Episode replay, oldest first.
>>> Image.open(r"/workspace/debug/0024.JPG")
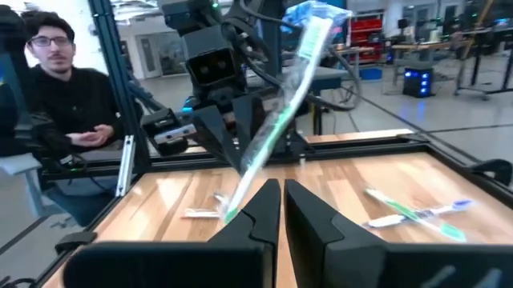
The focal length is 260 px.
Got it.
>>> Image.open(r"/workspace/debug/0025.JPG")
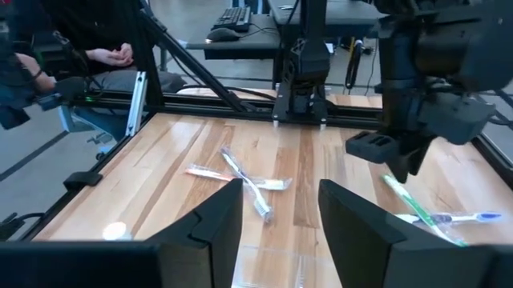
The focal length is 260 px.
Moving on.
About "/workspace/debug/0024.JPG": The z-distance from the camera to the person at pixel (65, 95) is 3.9 feet.
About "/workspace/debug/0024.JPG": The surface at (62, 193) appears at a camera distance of 4.1 feet.
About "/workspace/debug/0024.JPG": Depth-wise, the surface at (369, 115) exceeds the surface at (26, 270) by 7.3 feet.
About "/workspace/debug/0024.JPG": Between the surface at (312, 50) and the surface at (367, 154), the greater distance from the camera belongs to the surface at (367, 154).
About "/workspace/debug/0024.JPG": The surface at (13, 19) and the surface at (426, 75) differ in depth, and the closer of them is the surface at (13, 19).
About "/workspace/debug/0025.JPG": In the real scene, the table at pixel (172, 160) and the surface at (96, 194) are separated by 0.5 feet, point to point.
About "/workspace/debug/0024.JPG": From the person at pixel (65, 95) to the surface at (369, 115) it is 11.8 feet.
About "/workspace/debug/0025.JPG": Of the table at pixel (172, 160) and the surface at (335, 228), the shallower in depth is the surface at (335, 228).
